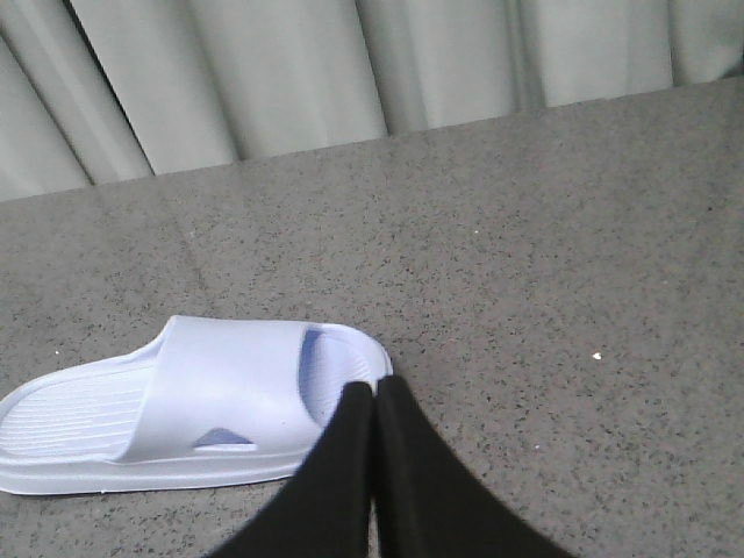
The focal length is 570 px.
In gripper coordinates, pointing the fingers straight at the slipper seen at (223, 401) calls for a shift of 7.6 cm to the left and 9.4 cm down.
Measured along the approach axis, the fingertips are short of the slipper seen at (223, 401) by 14.9 cm.
